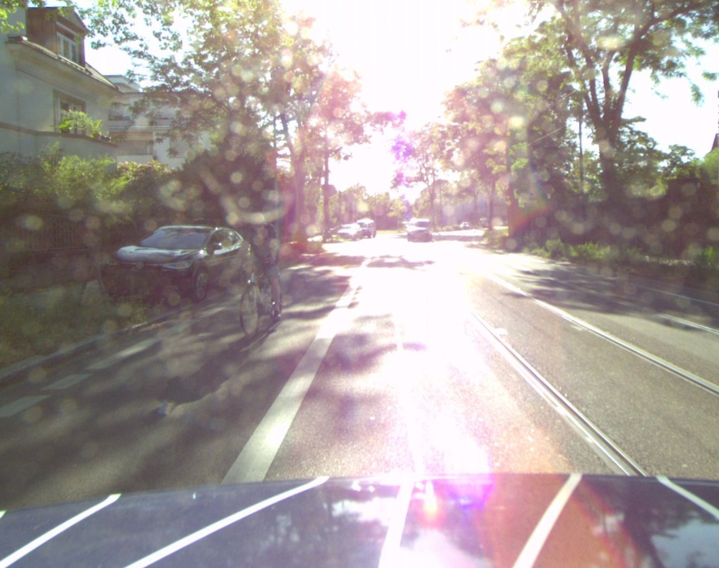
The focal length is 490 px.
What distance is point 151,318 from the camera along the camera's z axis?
8531mm

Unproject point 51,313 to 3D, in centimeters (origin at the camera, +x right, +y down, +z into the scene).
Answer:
(-486, 42, 857)

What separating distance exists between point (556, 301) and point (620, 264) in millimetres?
5845

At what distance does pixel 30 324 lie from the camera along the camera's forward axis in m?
7.66

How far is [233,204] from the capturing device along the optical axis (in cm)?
2833

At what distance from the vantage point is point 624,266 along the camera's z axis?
1402cm

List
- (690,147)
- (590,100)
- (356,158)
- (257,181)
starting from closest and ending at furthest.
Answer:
(590,100) < (257,181) < (356,158) < (690,147)

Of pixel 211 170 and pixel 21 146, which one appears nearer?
pixel 21 146

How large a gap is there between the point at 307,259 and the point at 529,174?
23981mm

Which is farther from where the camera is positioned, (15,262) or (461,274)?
(461,274)

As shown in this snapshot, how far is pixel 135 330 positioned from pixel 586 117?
13115 millimetres

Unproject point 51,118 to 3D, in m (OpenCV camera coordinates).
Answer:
(-12.00, -6.63, 20.19)

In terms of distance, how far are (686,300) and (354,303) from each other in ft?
22.5

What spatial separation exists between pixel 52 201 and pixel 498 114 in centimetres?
2037

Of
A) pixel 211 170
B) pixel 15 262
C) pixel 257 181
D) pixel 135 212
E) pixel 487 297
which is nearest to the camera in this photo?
pixel 487 297

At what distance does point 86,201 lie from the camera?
15582 millimetres

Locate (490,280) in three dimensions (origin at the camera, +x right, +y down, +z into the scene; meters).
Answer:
(3.67, -0.13, 13.37)

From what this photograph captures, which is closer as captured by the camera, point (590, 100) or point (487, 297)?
point (487, 297)

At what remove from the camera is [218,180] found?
27.2 metres

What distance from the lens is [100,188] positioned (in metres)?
19.3

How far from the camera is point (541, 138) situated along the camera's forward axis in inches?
1520

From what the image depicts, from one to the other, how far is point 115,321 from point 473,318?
18.8ft

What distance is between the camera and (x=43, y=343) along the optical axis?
704cm
